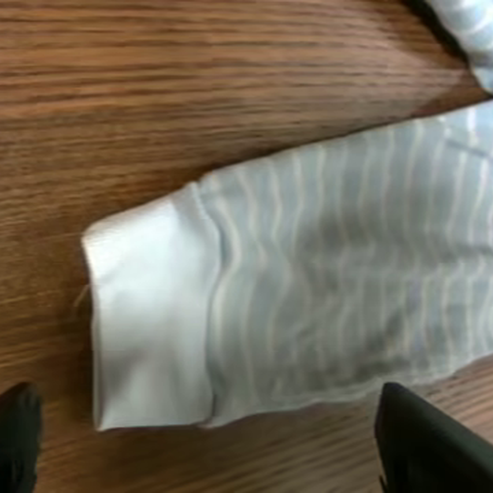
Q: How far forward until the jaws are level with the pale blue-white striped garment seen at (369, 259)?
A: 7.1cm
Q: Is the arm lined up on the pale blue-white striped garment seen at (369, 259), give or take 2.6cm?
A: nope
